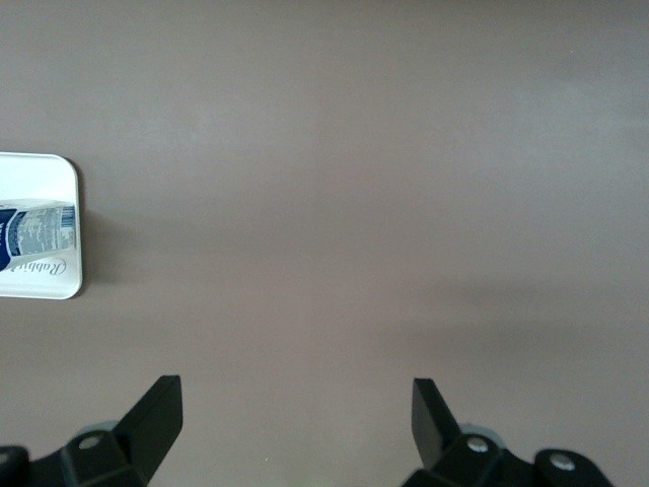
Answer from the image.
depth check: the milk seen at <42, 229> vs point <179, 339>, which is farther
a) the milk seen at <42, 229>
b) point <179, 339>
b
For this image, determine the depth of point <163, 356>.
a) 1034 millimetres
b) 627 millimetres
b
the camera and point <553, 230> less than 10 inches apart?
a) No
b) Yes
a
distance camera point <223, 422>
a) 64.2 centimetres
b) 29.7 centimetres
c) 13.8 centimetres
a
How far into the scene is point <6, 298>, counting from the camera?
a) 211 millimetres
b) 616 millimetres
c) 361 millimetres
b
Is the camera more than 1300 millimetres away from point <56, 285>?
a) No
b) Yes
a
